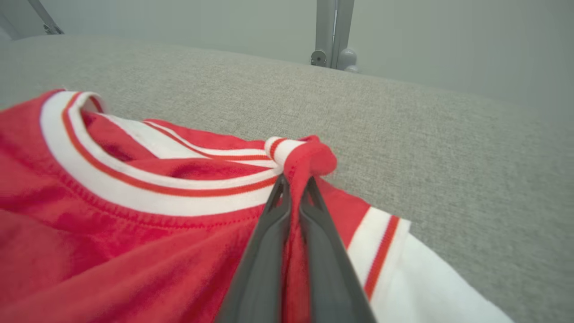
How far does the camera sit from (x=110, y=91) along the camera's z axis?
209mm

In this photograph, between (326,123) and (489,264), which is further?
(326,123)

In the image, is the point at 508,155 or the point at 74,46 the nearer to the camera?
the point at 508,155

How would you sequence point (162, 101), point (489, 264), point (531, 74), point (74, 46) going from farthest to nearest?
point (531, 74) > point (74, 46) > point (162, 101) > point (489, 264)

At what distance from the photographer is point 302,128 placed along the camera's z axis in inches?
6.56

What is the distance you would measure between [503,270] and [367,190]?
0.232 feet

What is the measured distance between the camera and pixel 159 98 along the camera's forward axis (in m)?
0.20

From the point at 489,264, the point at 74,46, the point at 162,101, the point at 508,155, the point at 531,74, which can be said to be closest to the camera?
the point at 489,264

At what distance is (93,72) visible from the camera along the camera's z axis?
24.2 cm

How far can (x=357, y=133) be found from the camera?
0.16m

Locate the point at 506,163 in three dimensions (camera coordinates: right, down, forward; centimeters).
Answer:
(14.9, 0.2, 14.4)

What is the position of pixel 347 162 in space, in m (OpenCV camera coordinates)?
(0.039, 0.002, 0.143)

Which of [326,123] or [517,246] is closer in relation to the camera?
[517,246]

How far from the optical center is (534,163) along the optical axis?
144mm

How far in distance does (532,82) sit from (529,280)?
0.46m

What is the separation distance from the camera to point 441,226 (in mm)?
112

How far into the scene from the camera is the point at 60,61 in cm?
27.0

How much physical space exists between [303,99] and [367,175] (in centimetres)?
9.5

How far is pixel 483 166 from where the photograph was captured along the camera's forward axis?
5.59 inches

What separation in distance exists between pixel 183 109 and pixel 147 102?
0.130 feet

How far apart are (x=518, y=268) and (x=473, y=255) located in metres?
0.02

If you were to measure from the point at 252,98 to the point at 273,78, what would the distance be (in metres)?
0.05

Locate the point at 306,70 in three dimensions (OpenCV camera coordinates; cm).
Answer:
(2.2, -9.8, 24.2)
